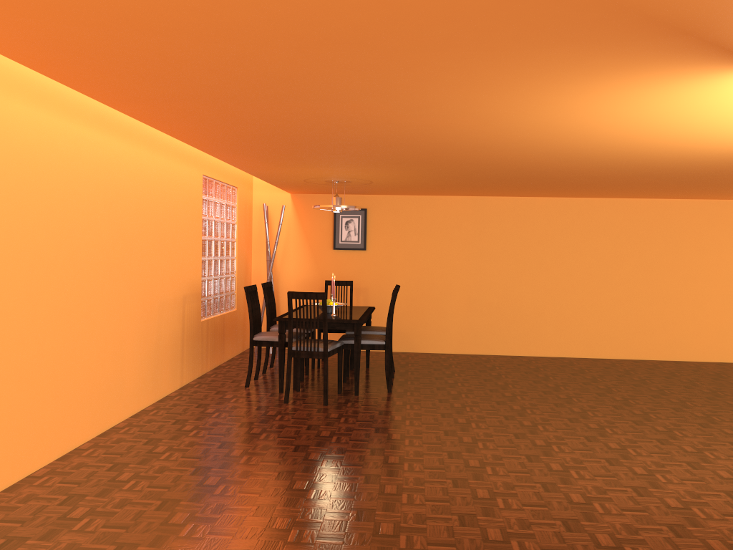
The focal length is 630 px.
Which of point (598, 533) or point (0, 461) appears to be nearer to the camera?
point (598, 533)

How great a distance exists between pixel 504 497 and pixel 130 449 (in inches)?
77.8

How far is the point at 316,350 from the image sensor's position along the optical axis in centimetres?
452

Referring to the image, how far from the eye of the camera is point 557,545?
2390 millimetres

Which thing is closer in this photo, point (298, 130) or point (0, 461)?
point (0, 461)

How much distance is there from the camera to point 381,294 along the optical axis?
696 centimetres

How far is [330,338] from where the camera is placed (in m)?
7.02

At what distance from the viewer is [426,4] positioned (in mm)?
1599

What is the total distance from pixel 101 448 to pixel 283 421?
110 centimetres

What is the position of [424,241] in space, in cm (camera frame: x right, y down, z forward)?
(63, -36, 690)

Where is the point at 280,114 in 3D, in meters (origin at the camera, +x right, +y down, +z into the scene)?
(-0.40, -0.74, 2.94)

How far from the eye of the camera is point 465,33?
5.91 feet

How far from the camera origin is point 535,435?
3.84 metres

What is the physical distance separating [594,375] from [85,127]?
4.66 m

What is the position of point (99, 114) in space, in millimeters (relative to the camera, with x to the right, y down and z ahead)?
(-1512, -911, 3599)

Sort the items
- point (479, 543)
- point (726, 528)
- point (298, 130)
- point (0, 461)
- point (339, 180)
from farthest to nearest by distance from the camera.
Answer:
point (339, 180), point (298, 130), point (0, 461), point (726, 528), point (479, 543)

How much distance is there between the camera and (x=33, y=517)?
2.54m

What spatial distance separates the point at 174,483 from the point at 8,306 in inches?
42.9

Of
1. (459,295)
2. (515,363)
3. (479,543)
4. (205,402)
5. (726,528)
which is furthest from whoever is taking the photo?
(459,295)

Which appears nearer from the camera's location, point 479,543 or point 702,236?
point 479,543

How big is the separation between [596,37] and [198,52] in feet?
3.98

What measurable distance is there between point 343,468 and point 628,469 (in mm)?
1468

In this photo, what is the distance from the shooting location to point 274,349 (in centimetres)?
586
